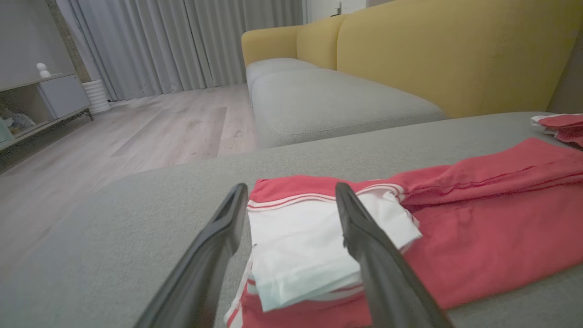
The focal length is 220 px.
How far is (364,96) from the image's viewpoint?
72.5 cm

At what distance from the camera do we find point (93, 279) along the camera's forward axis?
20.8 cm

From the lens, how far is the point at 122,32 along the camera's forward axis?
2.83 meters

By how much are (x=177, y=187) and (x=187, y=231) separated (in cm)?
11.3

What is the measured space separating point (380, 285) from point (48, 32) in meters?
3.64

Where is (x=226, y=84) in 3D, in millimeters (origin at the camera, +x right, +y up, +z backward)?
(-999, 1384, -3419)

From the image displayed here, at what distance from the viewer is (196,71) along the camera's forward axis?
3249 mm

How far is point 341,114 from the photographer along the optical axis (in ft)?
2.07

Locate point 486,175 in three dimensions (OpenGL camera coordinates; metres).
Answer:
(0.209, -0.002, -0.230)

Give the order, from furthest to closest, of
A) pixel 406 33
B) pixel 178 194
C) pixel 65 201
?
1. pixel 65 201
2. pixel 406 33
3. pixel 178 194

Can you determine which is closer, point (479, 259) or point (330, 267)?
point (330, 267)

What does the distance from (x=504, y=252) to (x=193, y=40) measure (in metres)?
3.79

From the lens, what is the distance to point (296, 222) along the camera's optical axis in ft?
0.66

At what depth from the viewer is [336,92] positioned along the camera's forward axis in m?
0.78

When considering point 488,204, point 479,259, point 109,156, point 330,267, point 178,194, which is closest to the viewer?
point 330,267

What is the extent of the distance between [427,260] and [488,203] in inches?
4.12

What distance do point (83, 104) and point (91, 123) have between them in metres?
0.20

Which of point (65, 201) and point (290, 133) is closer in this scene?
point (290, 133)

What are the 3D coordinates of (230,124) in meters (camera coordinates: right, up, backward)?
(-0.481, 0.392, -1.766)

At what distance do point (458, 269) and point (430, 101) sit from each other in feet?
2.49

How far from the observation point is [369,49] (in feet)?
3.59

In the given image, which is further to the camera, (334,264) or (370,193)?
(370,193)

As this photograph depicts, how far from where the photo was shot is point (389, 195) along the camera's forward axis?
0.19 m
